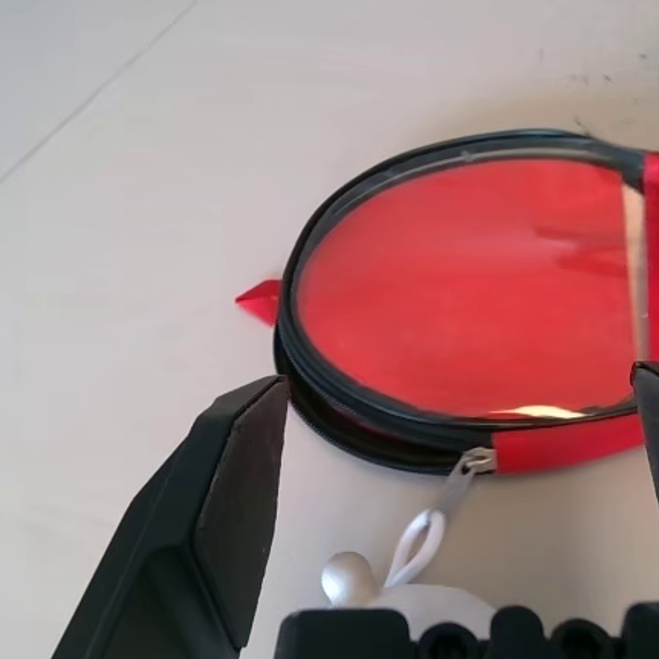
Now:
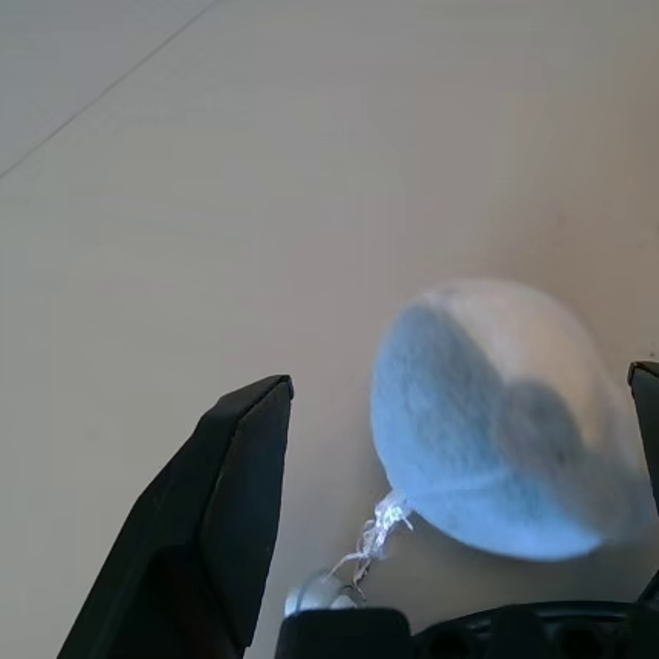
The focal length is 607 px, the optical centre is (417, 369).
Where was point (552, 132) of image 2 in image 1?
out of view
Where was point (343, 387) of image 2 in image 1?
[446, 92]
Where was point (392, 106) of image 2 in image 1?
out of view
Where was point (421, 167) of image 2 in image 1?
out of view
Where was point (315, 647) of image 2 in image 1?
on the gripper
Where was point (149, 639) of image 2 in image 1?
on the gripper
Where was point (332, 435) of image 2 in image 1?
[440, 115]
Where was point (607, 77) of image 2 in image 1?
out of view
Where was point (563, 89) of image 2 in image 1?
out of view
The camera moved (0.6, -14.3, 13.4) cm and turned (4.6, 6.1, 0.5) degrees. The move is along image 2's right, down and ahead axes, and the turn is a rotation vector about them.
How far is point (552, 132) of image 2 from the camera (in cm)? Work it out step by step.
In image 1: out of view, so can't triangulate
Estimated depth ≈ 33.2 cm
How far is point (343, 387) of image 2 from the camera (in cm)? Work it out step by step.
In image 1: (446, 92)
Lens distortion: small
Corrected for the turn = (446, 92) rotated by (-4.6, -6.1, -0.5) degrees = (379, 149)
Shift in y = 149 − 387 = -238 px
Pixels from centre = 149 − 369 = -220 px
Depth = (focal length × move down − pixels from centre × move ahead) ÷ shift = (607 × (-14.3) − (-220) × 13.4) ÷ (-238) = (-8680.1 − (-2948)) ÷ (-238) = -5732.1 ÷ (-238) = 24.1 cm
